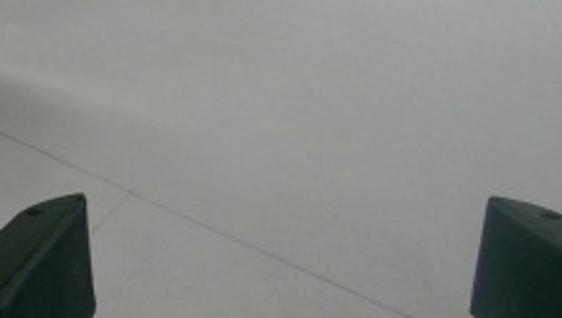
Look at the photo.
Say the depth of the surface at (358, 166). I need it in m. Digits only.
0.189
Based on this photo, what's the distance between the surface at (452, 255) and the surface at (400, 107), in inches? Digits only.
2.8
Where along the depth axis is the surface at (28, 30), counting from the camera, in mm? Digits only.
252
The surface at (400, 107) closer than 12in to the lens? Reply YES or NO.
YES
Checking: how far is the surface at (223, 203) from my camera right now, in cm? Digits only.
17.4
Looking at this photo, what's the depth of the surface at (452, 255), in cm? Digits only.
16.2
